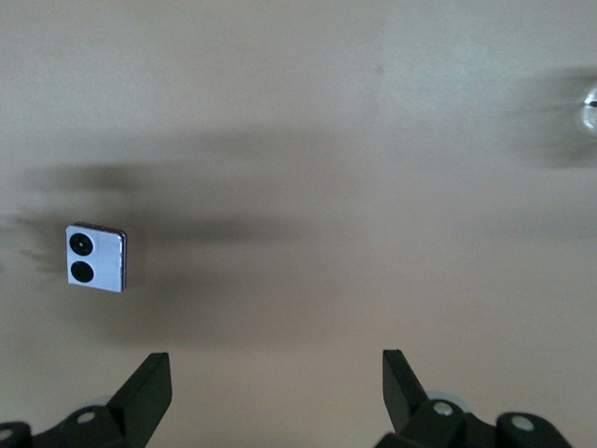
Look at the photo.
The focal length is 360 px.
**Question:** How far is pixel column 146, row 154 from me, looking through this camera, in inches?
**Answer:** 17.2 in

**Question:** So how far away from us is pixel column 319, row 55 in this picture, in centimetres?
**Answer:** 38.8 cm

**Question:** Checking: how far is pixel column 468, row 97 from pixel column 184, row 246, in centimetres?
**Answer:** 38.1 cm

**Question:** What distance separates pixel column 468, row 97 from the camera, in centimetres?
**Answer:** 38.7 cm

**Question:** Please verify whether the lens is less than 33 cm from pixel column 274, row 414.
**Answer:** No

